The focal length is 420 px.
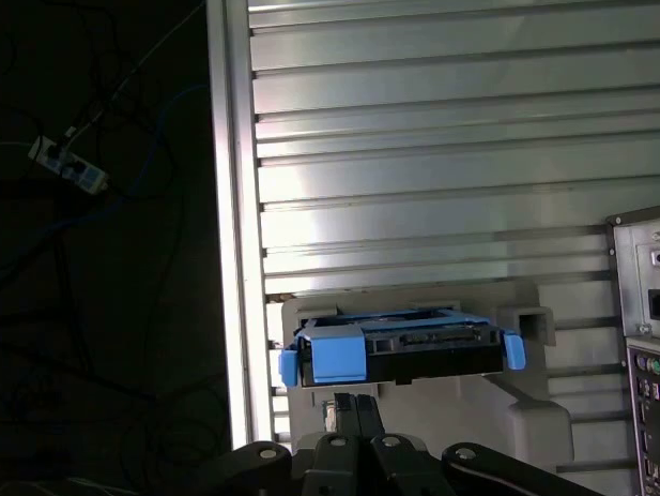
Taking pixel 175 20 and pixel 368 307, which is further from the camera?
pixel 175 20

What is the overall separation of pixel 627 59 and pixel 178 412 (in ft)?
4.025

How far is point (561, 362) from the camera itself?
357mm

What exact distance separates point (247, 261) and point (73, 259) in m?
1.054

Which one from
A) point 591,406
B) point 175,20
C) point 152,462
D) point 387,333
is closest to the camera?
point 387,333

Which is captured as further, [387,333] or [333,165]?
[333,165]

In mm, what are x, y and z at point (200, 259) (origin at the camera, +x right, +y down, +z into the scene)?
(-366, 33, 1195)

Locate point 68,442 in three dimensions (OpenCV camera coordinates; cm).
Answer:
(-73.4, 54.8, 116.7)

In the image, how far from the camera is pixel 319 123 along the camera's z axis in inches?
14.70

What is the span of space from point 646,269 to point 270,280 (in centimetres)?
30.7

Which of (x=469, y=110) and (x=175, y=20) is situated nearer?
(x=469, y=110)

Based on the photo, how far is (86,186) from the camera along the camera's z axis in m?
1.193

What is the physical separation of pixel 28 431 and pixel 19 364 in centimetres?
18.8

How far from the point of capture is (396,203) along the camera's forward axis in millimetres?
369

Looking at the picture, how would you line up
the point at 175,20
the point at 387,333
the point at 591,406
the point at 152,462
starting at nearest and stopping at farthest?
the point at 387,333, the point at 591,406, the point at 152,462, the point at 175,20

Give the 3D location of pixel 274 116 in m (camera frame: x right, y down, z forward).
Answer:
(-0.049, -0.117, 0.376)

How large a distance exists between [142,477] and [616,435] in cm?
122.0

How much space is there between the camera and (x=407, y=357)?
208 mm

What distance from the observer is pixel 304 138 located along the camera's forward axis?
373 millimetres

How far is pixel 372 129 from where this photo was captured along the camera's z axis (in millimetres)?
373

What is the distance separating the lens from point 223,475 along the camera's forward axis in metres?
0.094

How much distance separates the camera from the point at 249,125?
37.2 centimetres

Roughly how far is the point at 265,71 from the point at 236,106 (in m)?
0.041
